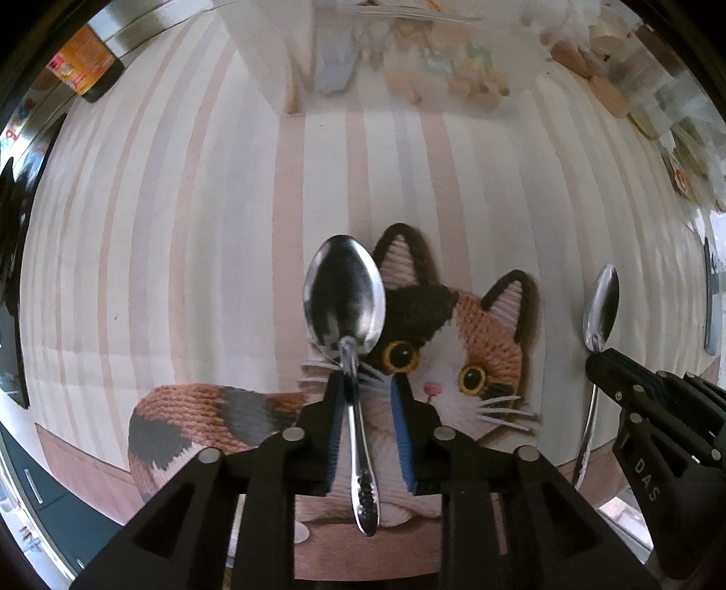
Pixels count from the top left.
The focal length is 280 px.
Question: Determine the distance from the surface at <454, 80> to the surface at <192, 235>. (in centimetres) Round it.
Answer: 16 cm

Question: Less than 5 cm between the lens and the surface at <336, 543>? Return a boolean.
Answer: false

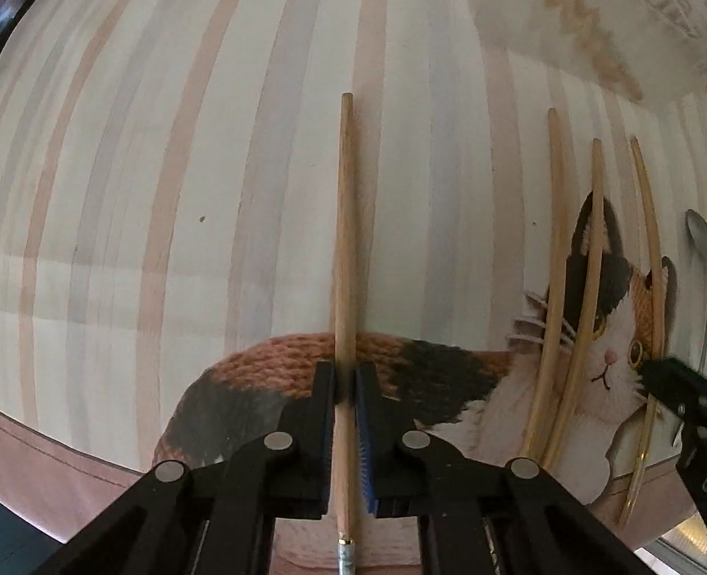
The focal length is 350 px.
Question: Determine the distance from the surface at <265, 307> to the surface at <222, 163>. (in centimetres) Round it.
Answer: 6 cm

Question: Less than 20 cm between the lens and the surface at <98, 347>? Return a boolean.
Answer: true

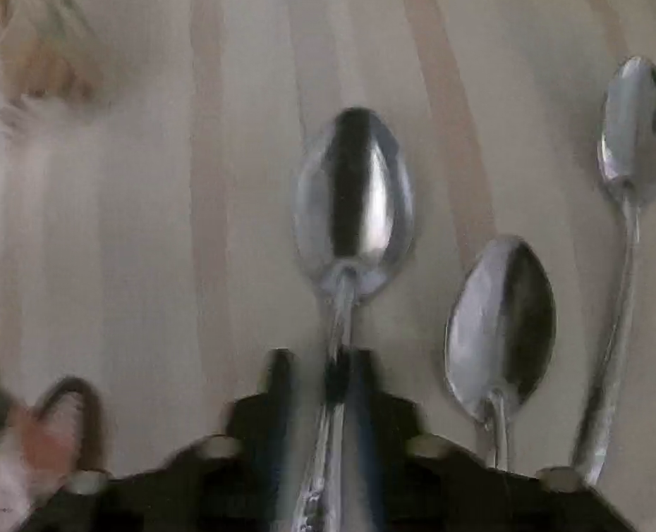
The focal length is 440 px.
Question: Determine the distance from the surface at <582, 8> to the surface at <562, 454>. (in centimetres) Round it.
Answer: 16 cm

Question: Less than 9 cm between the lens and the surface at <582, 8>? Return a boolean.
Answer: false

